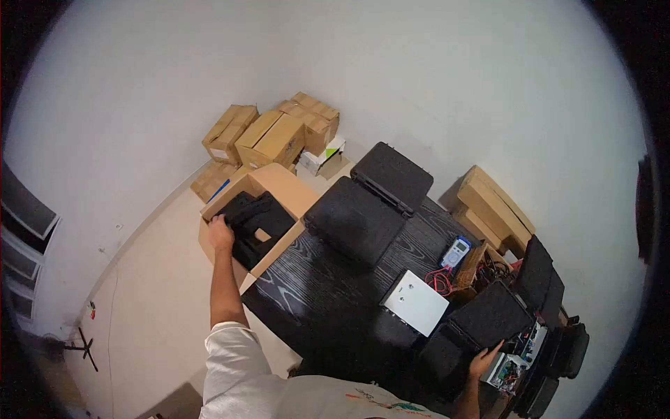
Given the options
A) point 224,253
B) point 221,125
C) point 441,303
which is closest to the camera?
point 224,253

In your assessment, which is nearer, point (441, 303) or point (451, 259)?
point (441, 303)

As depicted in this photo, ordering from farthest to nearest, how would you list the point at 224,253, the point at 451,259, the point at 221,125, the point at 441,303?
the point at 221,125 > the point at 451,259 > the point at 441,303 > the point at 224,253

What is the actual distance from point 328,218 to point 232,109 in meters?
1.357

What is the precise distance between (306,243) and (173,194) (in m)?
1.349

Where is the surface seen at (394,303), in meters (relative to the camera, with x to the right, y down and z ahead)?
(0.210, 0.291, 0.594)

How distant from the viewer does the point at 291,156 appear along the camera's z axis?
1.403 meters

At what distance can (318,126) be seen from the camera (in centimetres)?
136.3

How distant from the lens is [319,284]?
2.183 feet

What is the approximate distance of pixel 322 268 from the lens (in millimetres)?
681

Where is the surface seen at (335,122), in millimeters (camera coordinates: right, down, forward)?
(68, -643, 1497)

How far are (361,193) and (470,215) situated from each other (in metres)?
0.697

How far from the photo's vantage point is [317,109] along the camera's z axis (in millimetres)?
1394

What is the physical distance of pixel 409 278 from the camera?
2.054 ft

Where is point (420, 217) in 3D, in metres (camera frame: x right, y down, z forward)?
(0.363, 0.031, 0.770)

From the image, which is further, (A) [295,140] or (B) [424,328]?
(A) [295,140]

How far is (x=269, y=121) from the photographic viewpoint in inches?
52.50

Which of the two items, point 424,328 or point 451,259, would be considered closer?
point 424,328

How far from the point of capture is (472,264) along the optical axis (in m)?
0.607

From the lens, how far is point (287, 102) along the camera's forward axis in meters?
1.469

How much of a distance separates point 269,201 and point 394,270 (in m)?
0.542

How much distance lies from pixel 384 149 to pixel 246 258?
0.665 meters

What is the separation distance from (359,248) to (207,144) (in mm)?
1247
